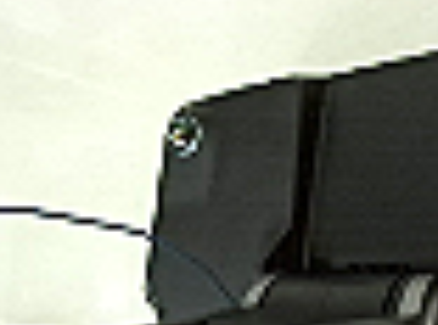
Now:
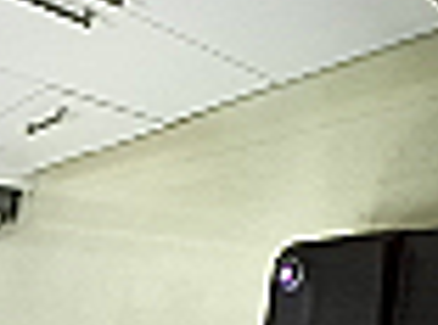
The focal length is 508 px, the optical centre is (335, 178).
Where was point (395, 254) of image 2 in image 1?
[315, 98]
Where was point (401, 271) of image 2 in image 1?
[323, 117]
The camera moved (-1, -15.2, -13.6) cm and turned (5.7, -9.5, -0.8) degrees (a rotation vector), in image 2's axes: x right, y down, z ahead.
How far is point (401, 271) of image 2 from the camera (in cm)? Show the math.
Match in image 1: (323, 117)
Lens distortion: small
Corrected for the turn = (323, 117) rotated by (-5.7, 9.5, 0.8) degrees = (408, 168)
Parallax in y = 168 - 271 = -103 px
Pixels from centre = 168 - 178 = -10 px
Depth = (focal length · move down - pixels from centre · move ahead) / parallax = (508 · (-15.2) - (-10) · (-13.6)) / (-103) = (-7721.6 - 136) / (-103) = -7857.6 / (-103) = 76.3 cm
